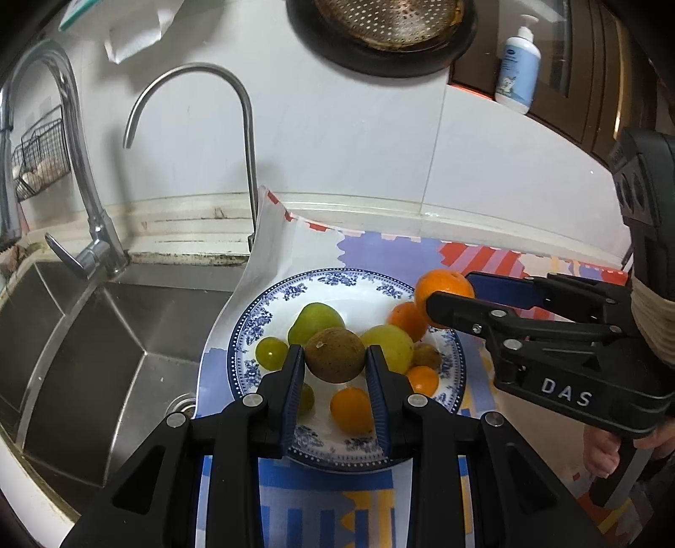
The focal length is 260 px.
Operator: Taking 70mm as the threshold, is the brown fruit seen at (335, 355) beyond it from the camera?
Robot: yes
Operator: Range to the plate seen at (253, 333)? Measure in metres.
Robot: It's roughly 0.235m from the lens.
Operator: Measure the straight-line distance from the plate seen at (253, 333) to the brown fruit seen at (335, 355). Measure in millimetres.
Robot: Approximately 146mm.
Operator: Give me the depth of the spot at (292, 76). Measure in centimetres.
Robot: It's about 24.1cm away.
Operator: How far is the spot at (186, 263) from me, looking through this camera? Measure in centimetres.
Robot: 34.6cm or so.
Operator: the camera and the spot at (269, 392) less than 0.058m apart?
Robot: no
